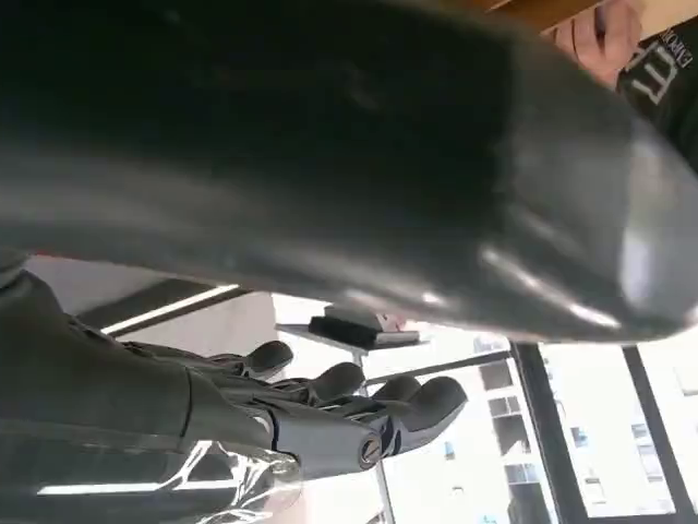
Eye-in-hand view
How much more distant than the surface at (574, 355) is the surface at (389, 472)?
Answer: 0.56 m.
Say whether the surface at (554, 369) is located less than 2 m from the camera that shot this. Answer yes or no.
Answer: No.
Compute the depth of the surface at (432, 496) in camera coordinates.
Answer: 3.65 m.
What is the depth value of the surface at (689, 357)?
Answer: 2.96 m.
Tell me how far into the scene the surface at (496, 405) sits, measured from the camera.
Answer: 3.53 m.
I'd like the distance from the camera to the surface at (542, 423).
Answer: 3.21 m.
